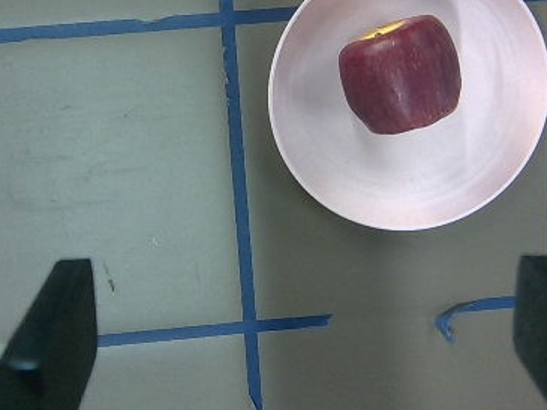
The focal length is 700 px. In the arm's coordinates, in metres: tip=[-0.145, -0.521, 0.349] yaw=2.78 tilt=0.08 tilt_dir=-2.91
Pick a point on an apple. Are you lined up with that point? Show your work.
Apple: pixel (399, 69)
Going straight down, the gripper lands at: (248, 79)
Offset right in the image ≈ 0.089 m
Offset up in the image ≈ 0.014 m
Image right, in the arm's axes = (cos(yaw), sin(yaw)) = (cos(2.78), sin(2.78)) = (-0.935, 0.354)
Image up, in the arm's axes = (-sin(yaw), cos(yaw)) = (-0.354, -0.935)
Move = offset right * image right + offset up * image up = 0.089 * (-0.935, 0.354) + 0.014 * (-0.354, -0.935) = (-0.088, 0.018) m
New position = tip + move = (-0.145, -0.521) + (-0.088, 0.018) = (-0.233, -0.503) m
Distance to move = sqrt((-0.088)^2 + 0.018^2) = 0.090 m
Lined up (within 0.02 m)? 0.090 >= 0.02, so no
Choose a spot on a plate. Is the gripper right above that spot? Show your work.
Plate: pixel (426, 177)
Going straight down, the gripper lands at: (248, 79)
Offset right in the image ≈ 0.130 m
Offset up in the image ≈ -0.076 m
Image right, in the arm's axes = (cos(yaw), sin(yaw)) = (cos(2.78), sin(2.78)) = (-0.935, 0.354)
Image up, in the arm's axes = (-sin(yaw), cos(yaw)) = (-0.354, -0.935)
Move = offset right * image right + offset up * image up = 0.130 * (-0.935, 0.354) + (-0.076) * (-0.354, -0.935) = (-0.095, 0.117) m
New position = tip + move = (-0.145, -0.521) + (-0.095, 0.117) = (-0.240, -0.404) m
Distance to move = sqrt((-0.095)^2 + 0.117^2) = 0.151 m
Lined up (within 0.02 m)? 0.151 >= 0.02, so no
